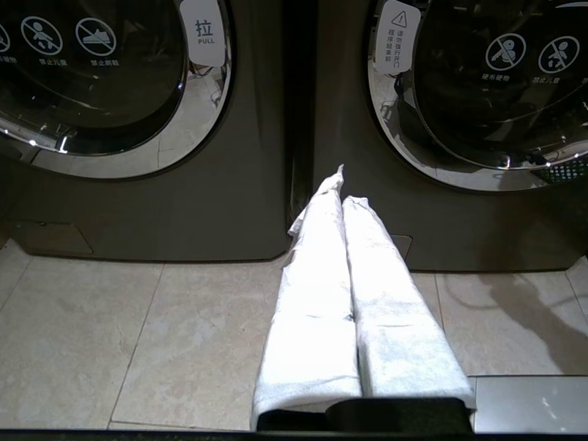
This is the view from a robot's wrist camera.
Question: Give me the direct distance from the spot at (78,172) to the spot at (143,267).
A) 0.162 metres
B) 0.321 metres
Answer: B)

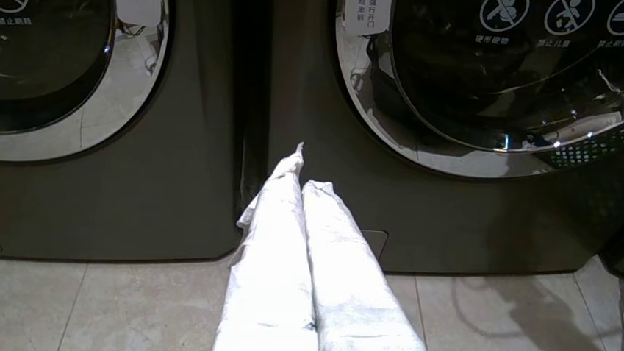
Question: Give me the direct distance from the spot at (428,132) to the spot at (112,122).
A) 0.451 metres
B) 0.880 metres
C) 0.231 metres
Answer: A)

